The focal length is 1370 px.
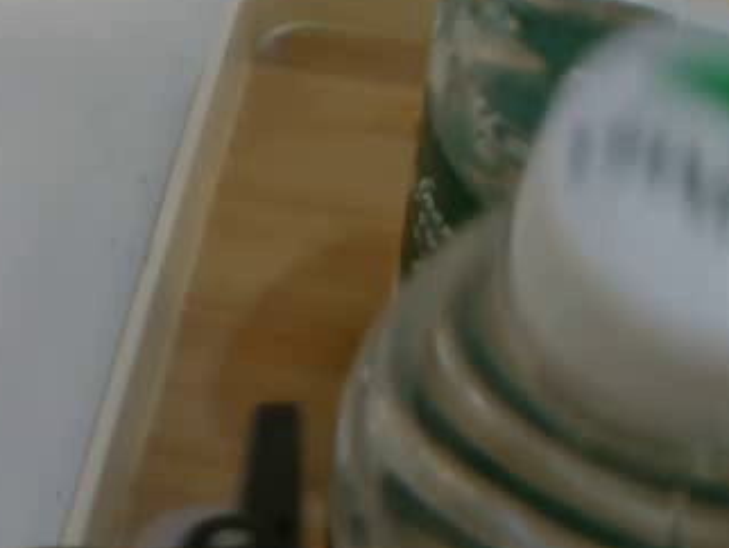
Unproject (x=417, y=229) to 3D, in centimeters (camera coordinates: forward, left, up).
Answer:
(24.0, -0.9, 0.8)

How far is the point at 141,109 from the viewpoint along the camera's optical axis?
32.7 centimetres

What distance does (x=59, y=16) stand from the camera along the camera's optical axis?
338 millimetres

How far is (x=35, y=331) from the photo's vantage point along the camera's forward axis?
11.86 inches

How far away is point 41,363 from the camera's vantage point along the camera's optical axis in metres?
0.298

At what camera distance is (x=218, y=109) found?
0.318 m

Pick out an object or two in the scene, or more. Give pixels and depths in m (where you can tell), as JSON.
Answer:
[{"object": "held bottle", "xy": [632, 447]}, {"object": "tray", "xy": [245, 268], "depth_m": 0.308}]

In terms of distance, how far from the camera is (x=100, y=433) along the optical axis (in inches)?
11.07

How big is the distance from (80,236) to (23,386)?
38 millimetres

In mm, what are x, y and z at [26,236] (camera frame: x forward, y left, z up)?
(311, 78, 9)

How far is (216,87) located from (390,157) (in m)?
0.044

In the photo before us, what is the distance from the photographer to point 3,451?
28.9cm

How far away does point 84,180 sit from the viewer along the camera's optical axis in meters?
0.318

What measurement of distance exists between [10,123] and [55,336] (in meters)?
0.058
